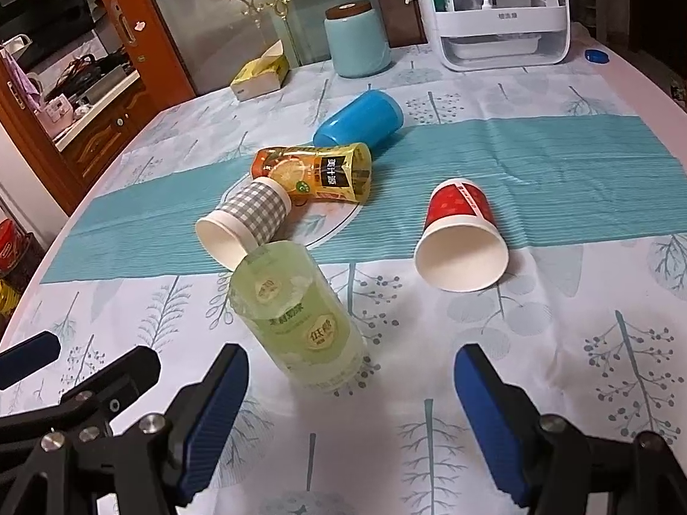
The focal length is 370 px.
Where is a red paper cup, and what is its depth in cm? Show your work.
Position in the image: (462, 251)
Opposite edges: (451, 290), (480, 190)
Span in the image = sqrt((480 - 451)^2 + (290 - 190)^2) = 104 px
True span ≈ 8.7 cm
Depth = focal length * true span / span in the image = 370 * 8.7 / 104 = 31.0 cm
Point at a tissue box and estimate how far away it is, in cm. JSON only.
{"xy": [264, 74], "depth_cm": 67.3}
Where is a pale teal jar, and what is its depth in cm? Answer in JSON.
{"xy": [354, 28], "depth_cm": 56.7}
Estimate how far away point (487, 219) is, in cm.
26.4
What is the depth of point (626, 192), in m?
0.309
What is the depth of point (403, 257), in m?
0.332
